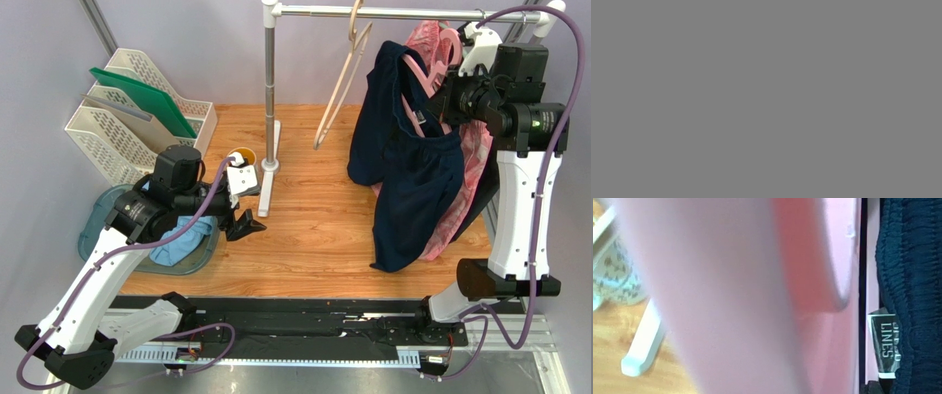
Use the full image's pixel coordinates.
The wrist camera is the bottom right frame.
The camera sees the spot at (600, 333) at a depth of 69.8 centimeters.
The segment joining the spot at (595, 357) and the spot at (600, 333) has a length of 3.5 centimeters.
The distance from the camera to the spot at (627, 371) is 63.9 centimeters.
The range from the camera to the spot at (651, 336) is 64.7 centimeters.
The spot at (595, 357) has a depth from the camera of 68.9 centimeters.
